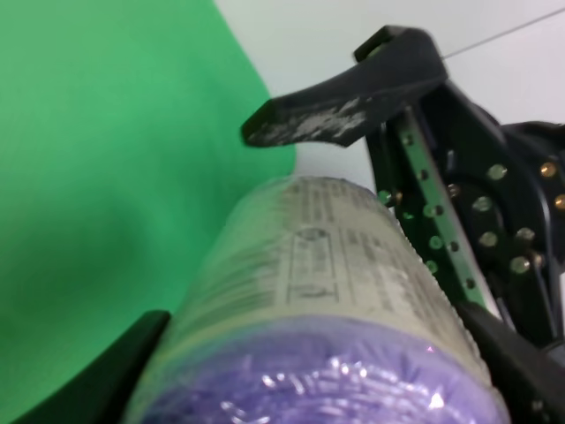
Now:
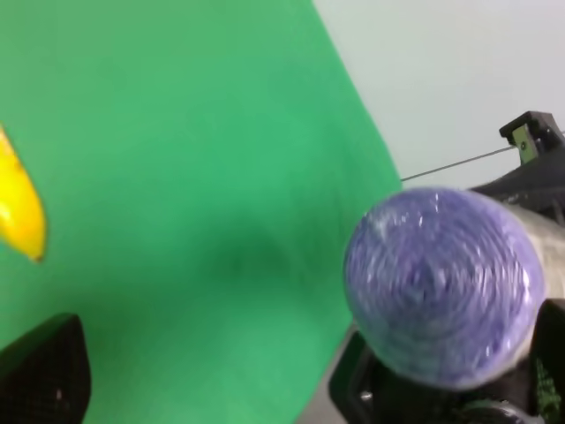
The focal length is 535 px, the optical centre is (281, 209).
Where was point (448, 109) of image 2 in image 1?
[319, 37]
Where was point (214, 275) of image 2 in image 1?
[42, 252]
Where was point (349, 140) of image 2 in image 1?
[210, 78]
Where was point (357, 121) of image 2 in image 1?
[220, 56]
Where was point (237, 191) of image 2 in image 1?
[67, 147]
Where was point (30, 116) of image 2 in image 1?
out of view
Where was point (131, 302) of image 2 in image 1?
out of view
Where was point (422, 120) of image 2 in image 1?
[292, 52]
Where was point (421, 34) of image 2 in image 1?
out of view
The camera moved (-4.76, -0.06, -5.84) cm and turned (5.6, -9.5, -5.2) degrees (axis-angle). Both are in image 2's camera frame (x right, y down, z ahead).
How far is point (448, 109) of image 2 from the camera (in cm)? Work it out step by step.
Match in image 1: (319, 37)
Lens distortion: small
Without the rotation = (319, 37) rotated by (-5.6, 9.5, 5.2) degrees = (421, 97)
Shift in x = 421 - 448 = -27 px
Pixels from centre = 421 - 281 = 140 px
Depth = (focal length * move right - pixels from centre * move ahead) / shift = (535 * (-4.76) - 140 * (-5.84)) / (-27) = (-2546.6 - (-817.6)) / (-27) = -1729 / (-27) = 64.0 cm
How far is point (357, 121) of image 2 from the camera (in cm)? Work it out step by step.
Match in image 1: (220, 56)
Lens distortion: small
Without the rotation = (220, 56) rotated by (-5.6, 9.5, 5.2) degrees = (321, 111)
Shift in x = 321 - 357 = -36 px
Pixels from centre = 321 - 281 = 40 px
Depth = (focal length * move right - pixels from centre * move ahead) / shift = (535 * (-4.76) - 40 * (-5.84)) / (-36) = (-2546.6 - (-233.6)) / (-36) = -2313 / (-36) = 64.2 cm
